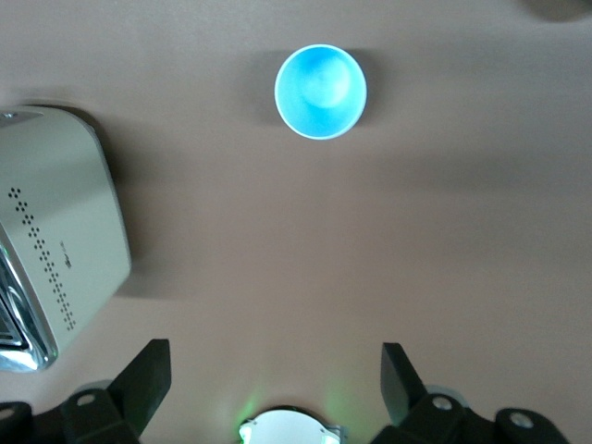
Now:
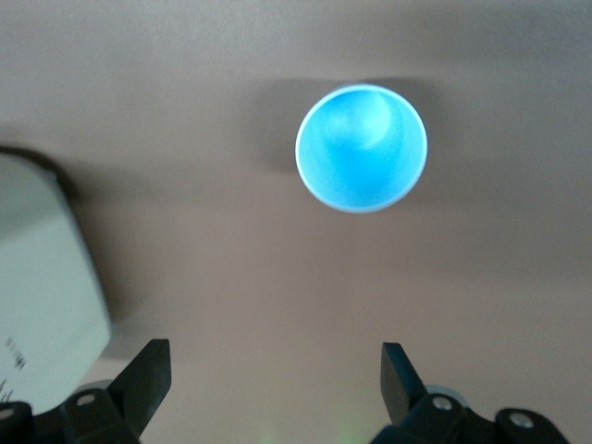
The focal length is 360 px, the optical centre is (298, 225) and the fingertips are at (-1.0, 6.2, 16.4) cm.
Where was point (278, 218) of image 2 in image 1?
[267, 164]
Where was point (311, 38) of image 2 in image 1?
[291, 19]
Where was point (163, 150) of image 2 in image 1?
[179, 108]
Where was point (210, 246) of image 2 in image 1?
[213, 189]
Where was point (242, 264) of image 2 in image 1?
[239, 205]
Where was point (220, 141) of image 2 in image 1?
[223, 100]
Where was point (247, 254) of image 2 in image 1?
[243, 196]
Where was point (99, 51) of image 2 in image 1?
[134, 29]
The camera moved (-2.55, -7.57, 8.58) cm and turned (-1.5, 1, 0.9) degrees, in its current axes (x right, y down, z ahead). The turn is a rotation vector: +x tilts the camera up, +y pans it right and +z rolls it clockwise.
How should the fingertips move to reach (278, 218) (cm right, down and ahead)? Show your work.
Same point in image 1: (267, 164)
Lens distortion: small
Without the rotation = (267, 164) rotated by (1.5, -1, -0.9) degrees = (259, 155)
Parallax in y = 155 − 218 = -63 px
Pixels from centre = 155 − 225 = -70 px
Depth = (focal length × move down − pixels from centre × move ahead) / parallax = (360 × (-7.57) − (-70) × 8.58) / (-63) = (-2725.2 − (-600.6)) / (-63) = -2124.6 / (-63) = 33.7 cm
Right of the camera = (x − centre x) × depth / focal length = (278 − 298) × 33.7 / 360 = -1.9 cm
Down from the camera = (y − centre y) × depth / focal length = (218 − 225) × 33.7 / 360 = -0.7 cm
Offset = (right, down, depth) − fingertips = (-1.9, -0.7, 33.7) − (-1.0, 6.2, 16.4) = (-0.9, -6.9, 17.3) cm
Between the fingers? no
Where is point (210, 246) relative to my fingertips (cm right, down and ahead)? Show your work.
Same point in image 1: (213, 189)
Lens distortion: small
Without the rotation = (213, 189) rotated by (1.5, -1, -0.9) degrees = (205, 181)
Parallax in y = 181 − 246 = -65 px
Pixels from centre = 181 − 225 = -44 px
Depth = (focal length × move down − pixels from centre × move ahead) / parallax = (360 × (-7.57) − (-44) × 8.58) / (-65) = (-2725.2 − (-377.52)) / (-65) = -2347.68 / (-65) = 36.1 cm
Right of the camera = (x − centre x) × depth / focal length = (210 − 298) × 36.1 / 360 = -8.8 cm
Down from the camera = (y − centre y) × depth / focal length = (246 − 225) × 36.1 / 360 = 2.1 cm
Offset = (right, down, depth) − fingertips = (-8.8, 2.1, 36.1) − (-1.0, 6.2, 16.4) = (-7.8, -4.1, 19.7) cm
Between the fingers? no
